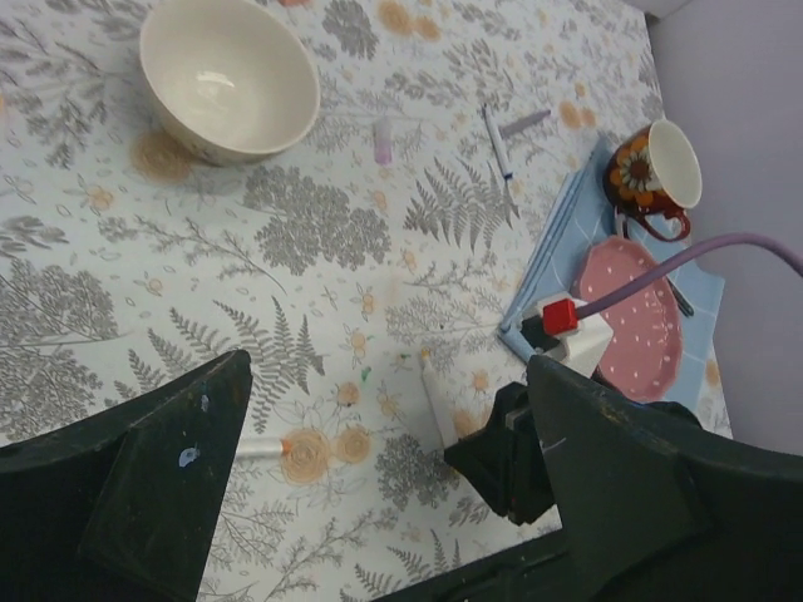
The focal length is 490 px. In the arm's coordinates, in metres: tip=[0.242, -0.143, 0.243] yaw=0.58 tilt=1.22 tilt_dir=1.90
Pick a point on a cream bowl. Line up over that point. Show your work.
Cream bowl: pixel (230, 74)
Going straight down, the gripper lands at: (205, 404)
Error right in the picture ≈ -0.013 m, after correcting for the viewing angle (in raw pixels, the point is right of the landing spot)
Error up in the picture ≈ 0.237 m
Picture right, in the arm's axes = (cos(yaw), sin(yaw)) = (cos(0.58), sin(0.58)) = (0.836, 0.548)
Picture up, in the arm's axes = (-sin(yaw), cos(yaw)) = (-0.548, 0.836)
Move = error right × picture right + error up × picture up = -0.013 × (0.836, 0.548) + 0.237 × (-0.548, 0.836) = (-0.141, 0.191) m
Target = tip + move = (0.242, -0.143) + (-0.141, 0.191) = (0.101, 0.048) m
Distance to move = √((-0.141)² + 0.191²) = 0.237 m
Lined up before the move (within 0.02 m)? 0.237 ≥ 0.02, so no
